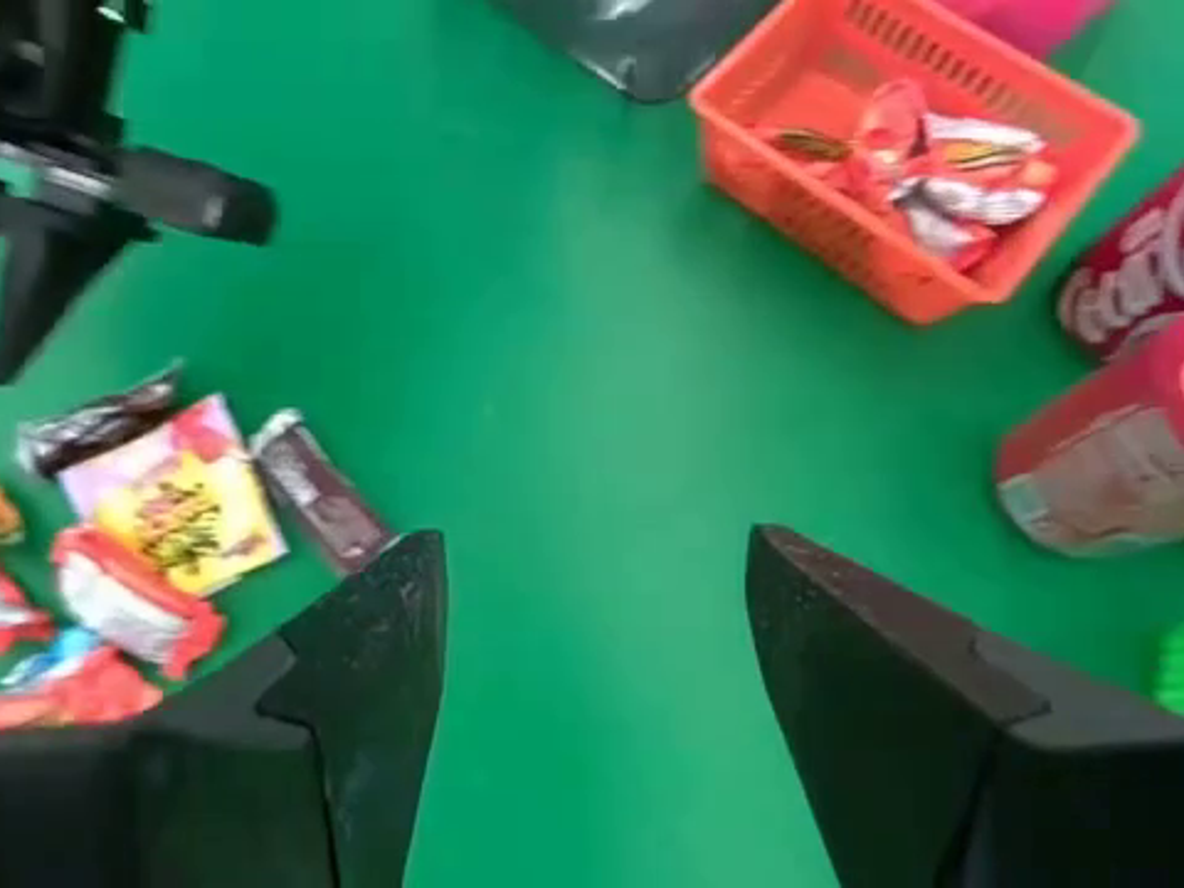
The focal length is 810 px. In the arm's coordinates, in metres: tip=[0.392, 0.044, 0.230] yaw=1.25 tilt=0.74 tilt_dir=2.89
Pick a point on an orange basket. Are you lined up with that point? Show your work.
Orange basket: at (913, 136)
Going straight down, the gripper lands at: (576, 697)
Offset right in the picture ≈ 0.151 m
Offset up in the picture ≈ 0.226 m
Picture right, in the arm's axes = (cos(yaw), sin(yaw)) = (cos(1.25), sin(1.25)) = (0.315, 0.949)
Picture up, in the arm's axes = (-sin(yaw), cos(yaw)) = (-0.949, 0.315)
Move = offset right × picture right + offset up × picture up = 0.151 × (0.315, 0.949) + 0.226 × (-0.949, 0.315) = (-0.167, 0.214) m
Target = tip + move = (0.392, 0.044) + (-0.167, 0.214) = (0.225, 0.258) m
Length of the move = √((-0.167)² + 0.214²) = 0.271 m
Lined up (within 0.02 m)? 0.271 ≥ 0.02, so no
